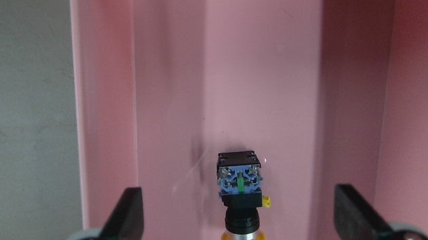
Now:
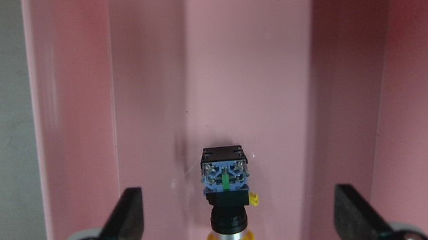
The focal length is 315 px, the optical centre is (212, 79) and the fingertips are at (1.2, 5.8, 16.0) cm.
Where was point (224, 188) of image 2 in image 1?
[239, 191]
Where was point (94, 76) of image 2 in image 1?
[121, 84]
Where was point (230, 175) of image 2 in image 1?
[244, 178]
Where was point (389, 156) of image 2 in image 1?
[392, 161]
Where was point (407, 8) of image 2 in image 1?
[410, 25]
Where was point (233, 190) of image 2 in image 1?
[248, 193]
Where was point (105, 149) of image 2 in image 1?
[127, 153]
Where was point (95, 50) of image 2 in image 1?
[122, 59]
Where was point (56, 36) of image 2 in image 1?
[96, 48]
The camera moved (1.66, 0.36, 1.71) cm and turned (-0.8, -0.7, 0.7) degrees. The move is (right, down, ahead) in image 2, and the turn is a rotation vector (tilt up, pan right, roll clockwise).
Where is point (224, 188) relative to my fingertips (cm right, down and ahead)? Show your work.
Match in image 1: (239, 191)
Lens distortion: small
Without the rotation = (239, 191) rotated by (0.8, 0.7, -0.7) degrees = (244, 186)
Disparity in x = 244 - 224 = 20 px
Pixels from centre = 244 - 212 = 32 px
Depth = (focal length * move right - pixels from centre * move ahead) / disparity = (315 * 1.66 - 32 * 1.71) / 20 = (522.9 - 54.72) / 20 = 468.18 / 20 = 23.4 cm
Right of the camera = (x - centre x) * depth / focal length = (224 - 212) * 23.4 / 315 = 0.9 cm
Down from the camera = (y - centre y) * depth / focal length = (188 - 79) * 23.4 / 315 = 8.1 cm
Offset = (right, down, depth) - fingertips = (0.9, 8.1, 23.4) - (1.2, 5.8, 16.0) = (-0.3, 2.3, 7.4) cm
Between the fingers? no
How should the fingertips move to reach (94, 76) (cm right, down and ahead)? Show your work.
Match in image 1: (121, 84)
Lens distortion: small
Without the rotation = (121, 84) rotated by (0.8, 0.7, -0.7) degrees = (125, 81)
Disparity in x = 125 - 94 = 31 px
Pixels from centre = 125 - 212 = -87 px
Depth = (focal length * move right - pixels from centre * move ahead) / disparity = (315 * 1.66 - (-87) * 1.71) / 31 = (522.9 - (-148.77)) / 31 = 671.67 / 31 = 21.7 cm
Right of the camera = (x - centre x) * depth / focal length = (94 - 212) * 21.7 / 315 = -8.1 cm
Down from the camera = (y - centre y) * depth / focal length = (76 - 79) * 21.7 / 315 = -0.2 cm
Offset = (right, down, depth) - fingertips = (-8.1, -0.2, 21.7) - (1.2, 5.8, 16.0) = (-9.3, -6.0, 5.7) cm
Between the fingers? no
